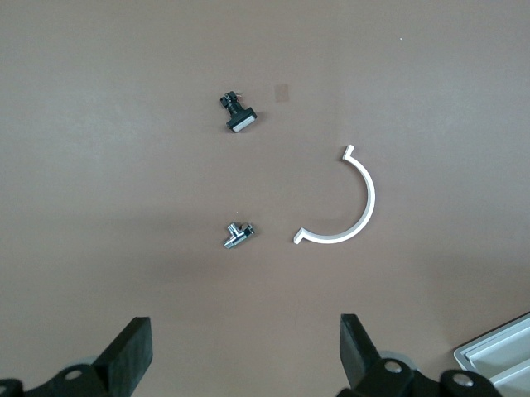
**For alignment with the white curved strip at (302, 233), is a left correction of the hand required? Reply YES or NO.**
NO.

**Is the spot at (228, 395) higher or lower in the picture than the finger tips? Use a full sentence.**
In the picture, the spot at (228, 395) appears lower than the finger tips.

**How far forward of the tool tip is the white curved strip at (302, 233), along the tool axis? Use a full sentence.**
The approach depth from the fingertips to the white curved strip at (302, 233) is about 40.2 cm.

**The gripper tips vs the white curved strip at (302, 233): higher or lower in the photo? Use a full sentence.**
The gripper tips are lower in the photo.

